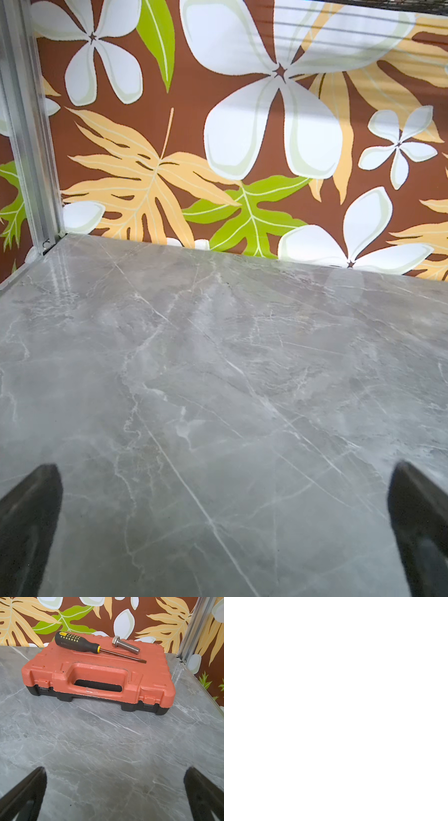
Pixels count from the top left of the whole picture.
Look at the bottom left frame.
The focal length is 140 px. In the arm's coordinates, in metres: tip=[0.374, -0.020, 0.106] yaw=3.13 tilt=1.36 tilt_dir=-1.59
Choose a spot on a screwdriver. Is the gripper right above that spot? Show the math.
Screwdriver: pixel (86, 645)
Spot straight below the gripper: (108, 817)
Error right in the image: about -0.059 m
Error up in the image: about 0.236 m
Image right, in the arm's axes = (cos(yaw), sin(yaw)) = (cos(3.13), sin(3.13)) = (-1.000, 0.012)
Image up, in the arm's axes = (-sin(yaw), cos(yaw)) = (-0.012, -1.000)
Move = error right * image right + error up * image up = -0.059 * (-1.000, 0.012) + 0.236 * (-0.012, -1.000) = (0.056, -0.237) m
Goal = tip + move = (0.374, -0.020) + (0.056, -0.237) = (0.430, -0.257) m
Distance to move = sqrt(0.056^2 + (-0.237)^2) = 0.244 m
Lined up (within 0.02 m)? 0.244 >= 0.02, so no
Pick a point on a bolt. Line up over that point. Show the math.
Bolt: pixel (125, 643)
Spot straight below the gripper: (108, 817)
Error right in the image: about 0.022 m
Error up in the image: about 0.267 m
Image right, in the arm's axes = (cos(yaw), sin(yaw)) = (cos(3.13), sin(3.13)) = (-1.000, 0.012)
Image up, in the arm's axes = (-sin(yaw), cos(yaw)) = (-0.012, -1.000)
Move = error right * image right + error up * image up = 0.022 * (-1.000, 0.012) + 0.267 * (-0.012, -1.000) = (-0.025, -0.267) m
Goal = tip + move = (0.374, -0.020) + (-0.025, -0.267) = (0.349, -0.287) m
Distance to move = sqrt((-0.025)^2 + (-0.267)^2) = 0.268 m
Lined up before moving (within 0.02 m)? 0.268 >= 0.02, so no
